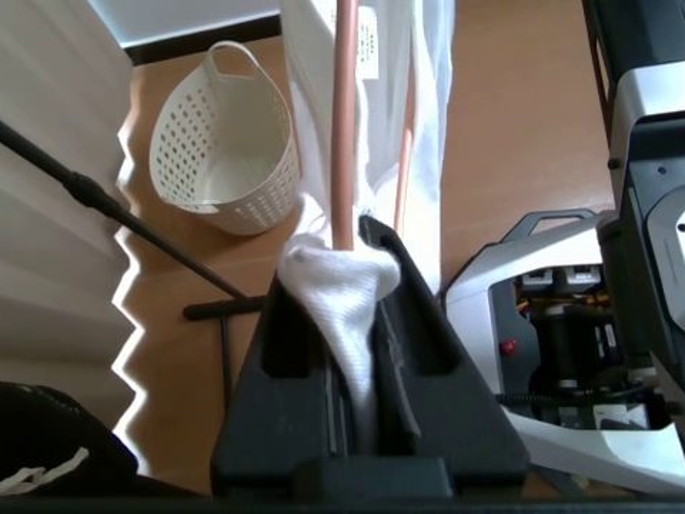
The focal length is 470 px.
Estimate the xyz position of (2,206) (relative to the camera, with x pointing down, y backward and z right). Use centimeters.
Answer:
(-10.4, -89.4, -69.7)

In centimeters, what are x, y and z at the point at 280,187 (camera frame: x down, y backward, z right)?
(-18.7, -124.0, -16.8)

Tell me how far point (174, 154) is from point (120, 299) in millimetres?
462

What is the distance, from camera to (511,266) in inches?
41.95

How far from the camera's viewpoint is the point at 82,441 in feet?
1.74

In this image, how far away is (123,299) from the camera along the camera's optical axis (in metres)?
1.37

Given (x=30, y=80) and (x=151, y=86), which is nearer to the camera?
(x=30, y=80)

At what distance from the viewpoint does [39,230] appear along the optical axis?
1.00 m

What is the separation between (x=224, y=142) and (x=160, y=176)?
30.1cm

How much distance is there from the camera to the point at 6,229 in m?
0.91

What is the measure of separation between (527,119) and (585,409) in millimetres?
825

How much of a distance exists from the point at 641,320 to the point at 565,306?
623mm

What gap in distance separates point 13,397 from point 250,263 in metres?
0.94

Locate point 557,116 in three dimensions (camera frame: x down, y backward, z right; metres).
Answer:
(-0.407, -1.386, 0.616)

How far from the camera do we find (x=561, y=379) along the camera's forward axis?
100.9 cm

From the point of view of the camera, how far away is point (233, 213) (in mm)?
1227

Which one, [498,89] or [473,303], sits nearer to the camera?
[473,303]

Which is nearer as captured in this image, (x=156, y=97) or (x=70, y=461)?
(x=70, y=461)

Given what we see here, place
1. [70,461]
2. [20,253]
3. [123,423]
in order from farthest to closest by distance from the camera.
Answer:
[123,423], [20,253], [70,461]

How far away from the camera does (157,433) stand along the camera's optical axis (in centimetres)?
132.3

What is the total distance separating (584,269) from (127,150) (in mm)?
1337

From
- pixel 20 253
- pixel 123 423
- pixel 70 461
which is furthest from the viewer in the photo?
pixel 123 423

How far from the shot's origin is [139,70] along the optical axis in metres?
1.62
